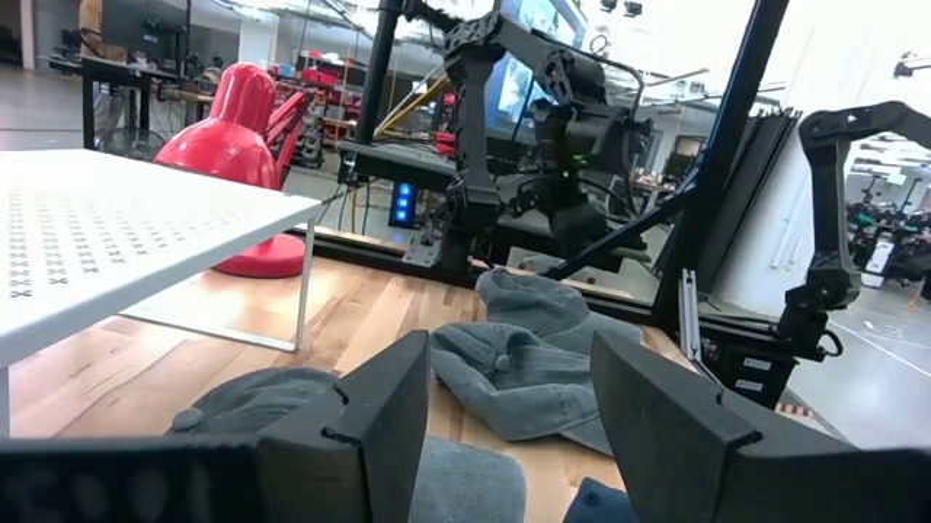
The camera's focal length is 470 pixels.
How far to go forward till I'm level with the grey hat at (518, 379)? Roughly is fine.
0.32 metres

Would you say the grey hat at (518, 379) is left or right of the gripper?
right

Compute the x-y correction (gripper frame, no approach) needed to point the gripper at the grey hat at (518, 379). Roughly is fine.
right 0.04 metres, down 0.22 metres

